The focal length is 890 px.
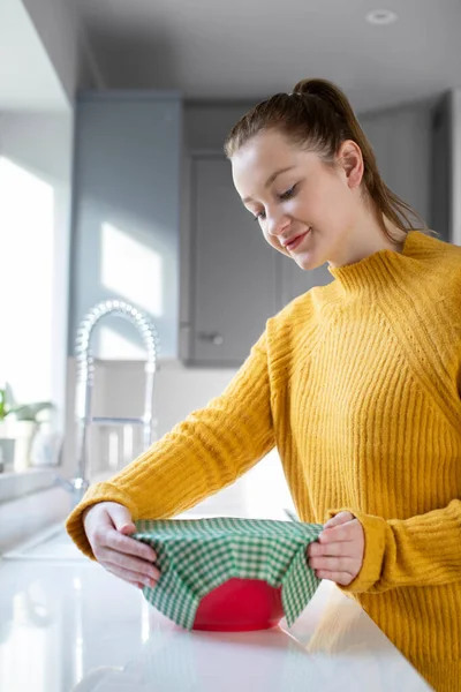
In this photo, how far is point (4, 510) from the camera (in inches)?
74.9

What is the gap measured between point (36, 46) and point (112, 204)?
2.15 ft

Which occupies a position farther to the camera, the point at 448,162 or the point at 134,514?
the point at 448,162

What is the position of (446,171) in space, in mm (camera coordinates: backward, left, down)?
(-3373, -818, -661)

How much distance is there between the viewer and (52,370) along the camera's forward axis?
2.90 m

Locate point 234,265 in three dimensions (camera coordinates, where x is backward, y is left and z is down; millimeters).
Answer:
(-3473, -16, -312)

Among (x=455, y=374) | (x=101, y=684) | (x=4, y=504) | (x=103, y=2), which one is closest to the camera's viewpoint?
(x=101, y=684)

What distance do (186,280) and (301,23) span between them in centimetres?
100

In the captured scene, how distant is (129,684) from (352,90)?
311 cm

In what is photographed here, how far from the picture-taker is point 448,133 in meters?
3.38

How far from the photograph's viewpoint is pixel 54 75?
107 inches

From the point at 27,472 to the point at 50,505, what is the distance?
6.0 inches

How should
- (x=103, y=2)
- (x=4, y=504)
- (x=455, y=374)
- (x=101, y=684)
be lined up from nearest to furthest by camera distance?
1. (x=101, y=684)
2. (x=455, y=374)
3. (x=4, y=504)
4. (x=103, y=2)

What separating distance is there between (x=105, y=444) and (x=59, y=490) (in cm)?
106

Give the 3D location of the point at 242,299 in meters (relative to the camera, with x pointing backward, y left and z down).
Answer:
(-3.46, -0.05, -0.18)

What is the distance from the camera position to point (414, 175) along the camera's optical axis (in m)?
3.49

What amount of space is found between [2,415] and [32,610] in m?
1.53

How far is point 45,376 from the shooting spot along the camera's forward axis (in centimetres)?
290

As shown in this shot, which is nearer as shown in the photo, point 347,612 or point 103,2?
point 347,612

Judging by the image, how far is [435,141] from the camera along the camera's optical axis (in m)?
3.54

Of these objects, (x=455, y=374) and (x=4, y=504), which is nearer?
(x=455, y=374)

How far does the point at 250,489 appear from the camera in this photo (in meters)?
3.31

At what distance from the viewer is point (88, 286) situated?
9.82ft
